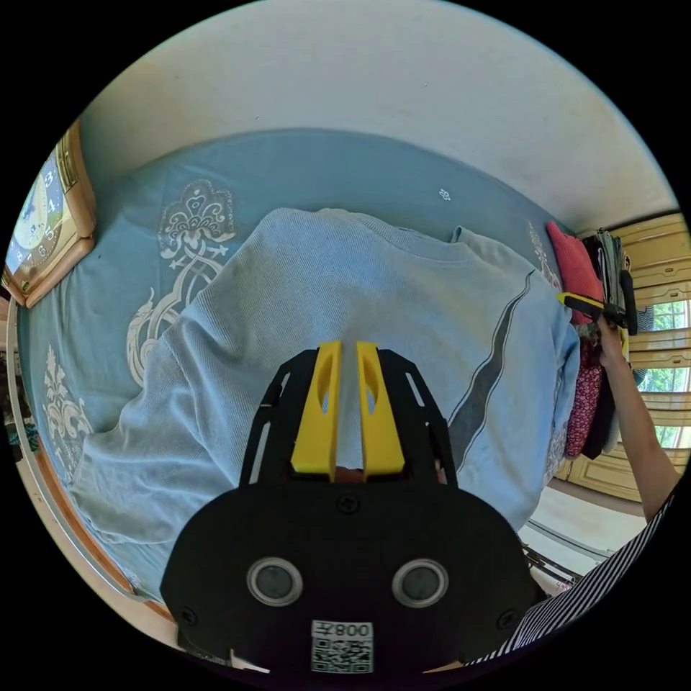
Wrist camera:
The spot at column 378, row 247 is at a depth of 0.231 metres.
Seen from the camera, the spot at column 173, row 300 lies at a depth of 0.176 metres.
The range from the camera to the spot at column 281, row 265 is 0.199 metres.
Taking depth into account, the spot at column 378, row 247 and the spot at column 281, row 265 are 0.120 metres apart.
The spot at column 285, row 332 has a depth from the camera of 0.203 metres.
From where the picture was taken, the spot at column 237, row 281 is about 0.185 metres away.
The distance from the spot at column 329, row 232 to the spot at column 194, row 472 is 0.330 metres.
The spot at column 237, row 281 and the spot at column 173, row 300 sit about 0.089 metres from each other.
